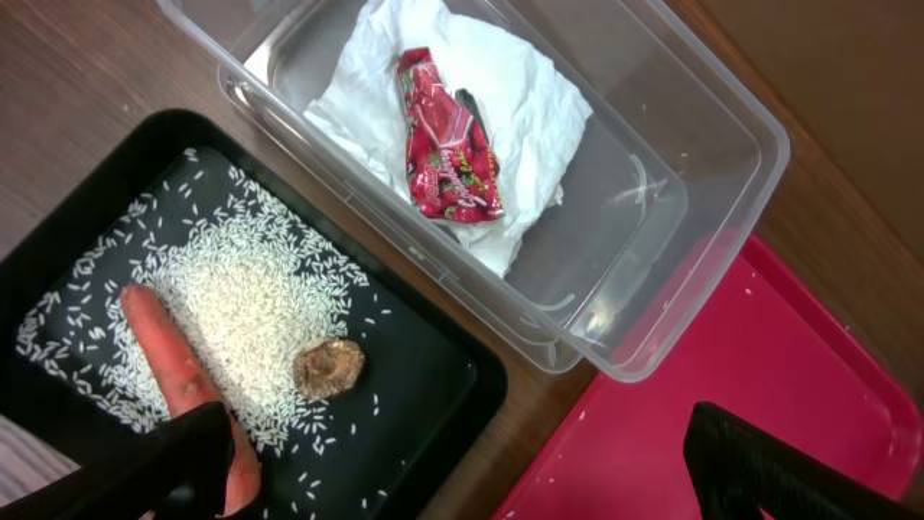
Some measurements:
**Question:** For the next grasp on the red tray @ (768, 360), shift left or shift right?
**Answer:** Right.

**Question:** Give me the depth of the red tray.
**Answer:** Approx. 15.6 inches.

